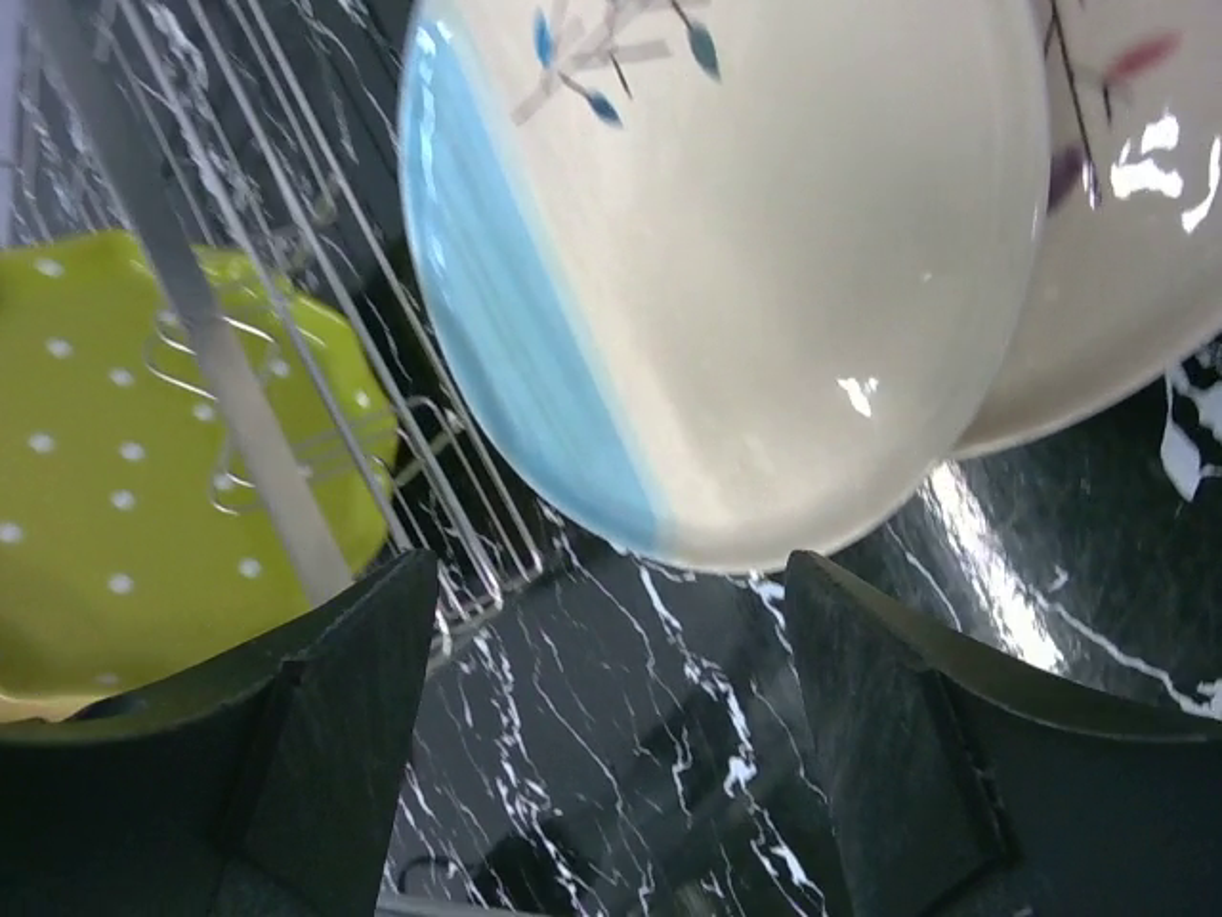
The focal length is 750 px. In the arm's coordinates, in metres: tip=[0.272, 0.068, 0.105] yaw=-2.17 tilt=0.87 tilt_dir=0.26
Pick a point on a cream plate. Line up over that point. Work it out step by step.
Cream plate: pixel (722, 234)
Spot straight below the gripper: (811, 459)
Error right in the image ≈ -0.032 m
Error up in the image ≈ 0.059 m
Image right, in the arm's axes = (cos(yaw), sin(yaw)) = (cos(-2.17), sin(-2.17)) = (-0.564, -0.826)
Image up, in the arm's axes = (-sin(yaw), cos(yaw)) = (0.826, -0.564)
Move = error right × image right + error up × image up = -0.032 × (-0.564, -0.826) + 0.059 × (0.826, -0.564) = (0.067, -0.007) m
Goal = tip + move = (0.272, 0.068) + (0.067, -0.007) = (0.339, 0.061) m
Distance to move = √(0.067² + (-0.007)²) = 0.067 m
Lined up to begin with (within 0.02 m)? 0.067 ≥ 0.02, so no
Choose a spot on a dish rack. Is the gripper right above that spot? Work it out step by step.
Dish rack: pixel (180, 123)
Spot straight below the gripper: (811, 459)
Error right in the image ≈ -0.408 m
Error up in the image ≈ 0.112 m
Image right, in the arm's axes = (cos(yaw), sin(yaw)) = (cos(-2.17), sin(-2.17)) = (-0.564, -0.826)
Image up, in the arm's axes = (-sin(yaw), cos(yaw)) = (0.826, -0.564)
Move = error right × image right + error up × image up = -0.408 × (-0.564, -0.826) + 0.112 × (0.826, -0.564) = (0.323, 0.274) m
Goal = tip + move = (0.272, 0.068) + (0.323, 0.274) = (0.595, 0.342) m
Distance to move = √(0.323² + 0.274²) = 0.424 m
Lined up (within 0.02 m)? 0.424 ≥ 0.02, so no
